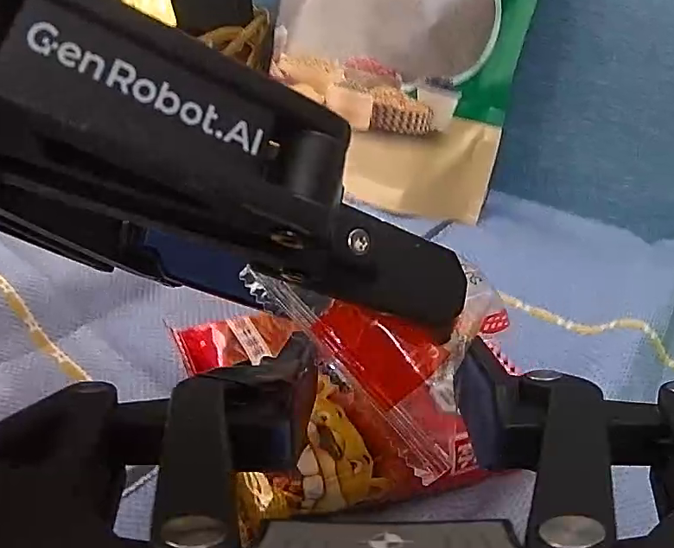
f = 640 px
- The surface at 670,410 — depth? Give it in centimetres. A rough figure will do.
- 8 cm, roughly.
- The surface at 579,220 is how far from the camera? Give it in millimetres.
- It's 346 mm away.
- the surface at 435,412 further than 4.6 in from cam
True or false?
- True
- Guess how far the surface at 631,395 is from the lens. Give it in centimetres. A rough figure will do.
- It's about 22 cm away.
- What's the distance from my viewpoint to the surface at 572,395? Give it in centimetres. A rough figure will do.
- Roughly 9 cm.
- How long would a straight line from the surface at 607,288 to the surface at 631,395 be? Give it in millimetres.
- They're about 75 mm apart.
